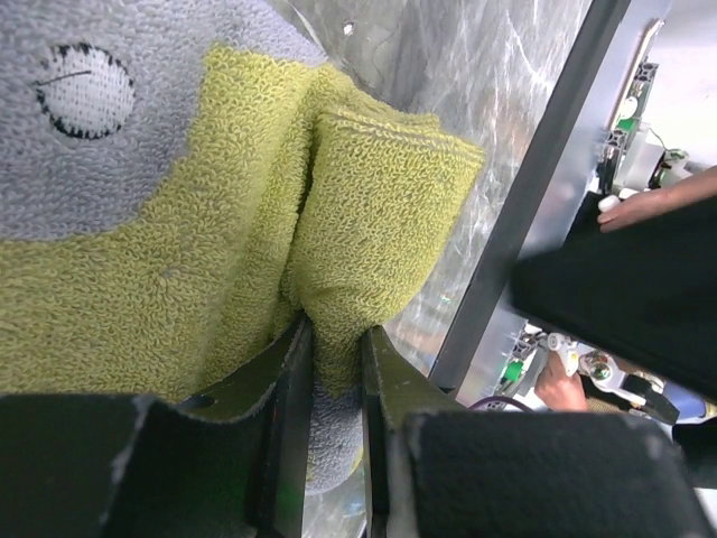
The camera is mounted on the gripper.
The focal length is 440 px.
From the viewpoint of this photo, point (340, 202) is 11.8 cm away.
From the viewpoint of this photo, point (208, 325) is 11.4 cm away.
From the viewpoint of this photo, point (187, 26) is 7.9 cm away.
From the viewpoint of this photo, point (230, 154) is 9.6 cm away.
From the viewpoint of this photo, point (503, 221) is 36.7 cm away.
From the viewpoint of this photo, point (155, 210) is 9.0 cm away.
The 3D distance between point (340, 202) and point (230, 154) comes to 3.3 cm.
